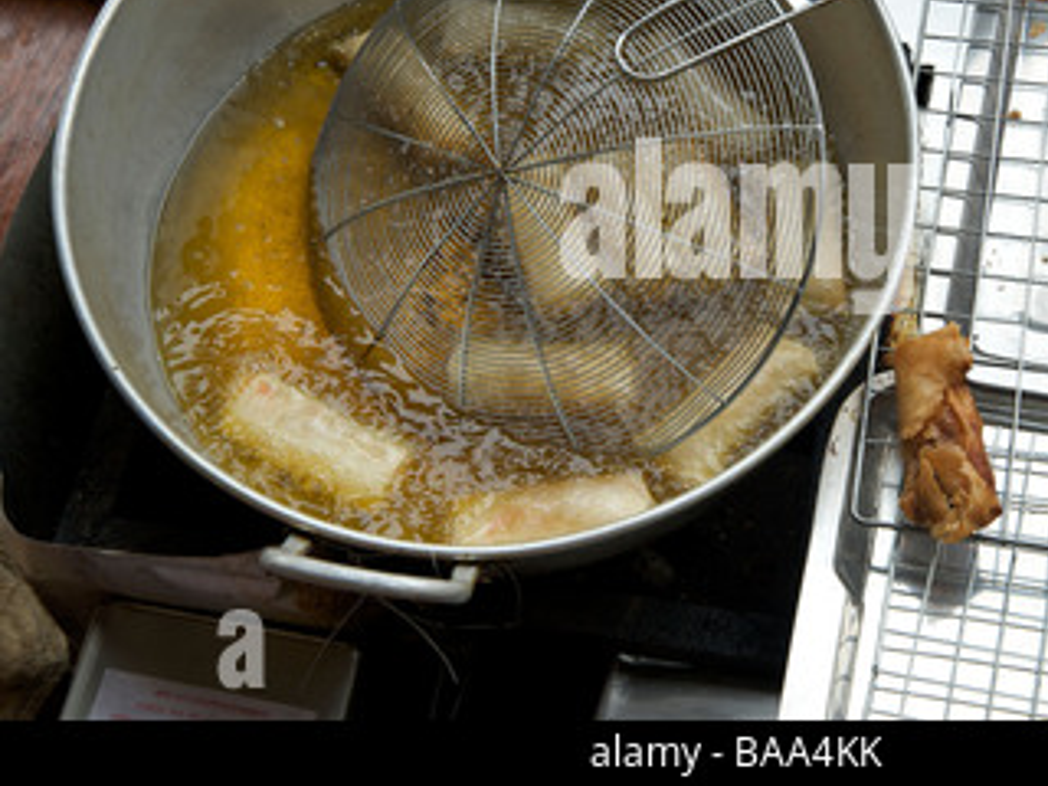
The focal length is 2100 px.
| true distance the pot rim at 394,542 to the metal strainer basket at 568,185 | 204 millimeters |
| true distance the spot at 738,299 to the fried spring roll at 941,437 | 121 millimeters |
| true distance the spot at 280,152 to the spot at 578,371 | 197 millimeters |
